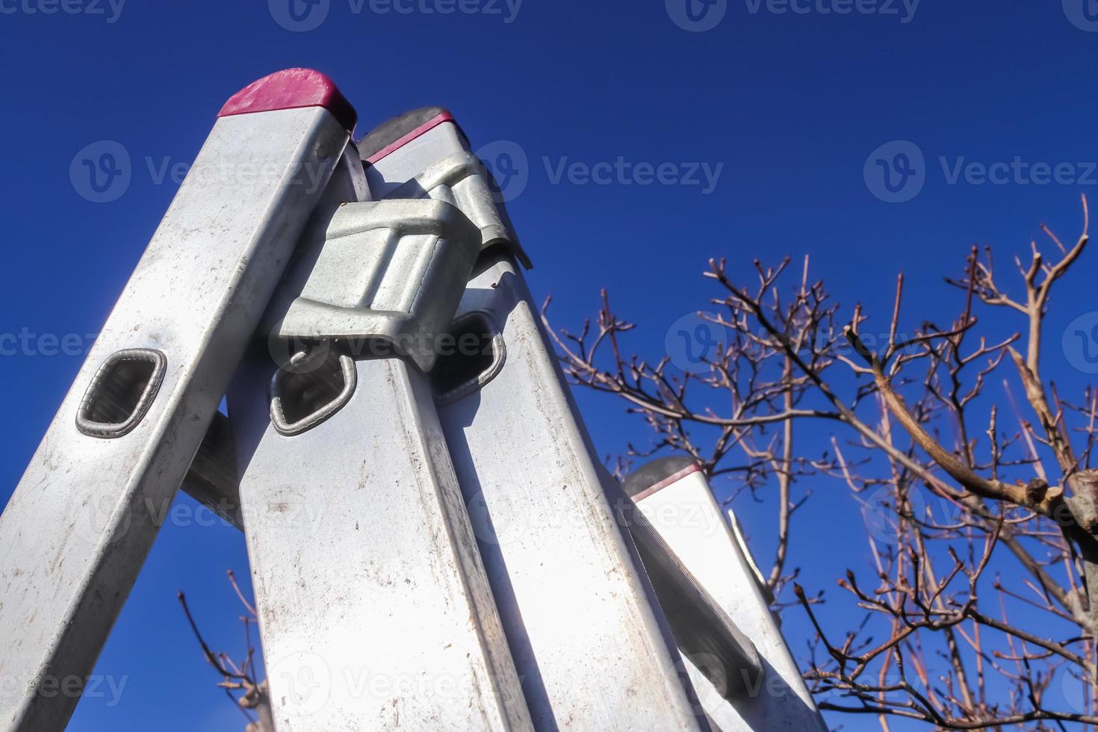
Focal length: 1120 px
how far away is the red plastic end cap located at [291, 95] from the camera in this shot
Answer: 0.569 m
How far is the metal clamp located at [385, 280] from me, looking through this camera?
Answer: 0.506 m
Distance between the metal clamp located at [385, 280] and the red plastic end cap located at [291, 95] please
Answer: 0.130 m
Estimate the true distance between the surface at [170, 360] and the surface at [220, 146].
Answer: 0.141 m
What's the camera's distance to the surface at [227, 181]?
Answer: 0.540 m
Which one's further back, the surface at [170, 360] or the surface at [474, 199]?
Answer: the surface at [474, 199]
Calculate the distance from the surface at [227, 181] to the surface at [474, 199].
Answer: 0.128 m
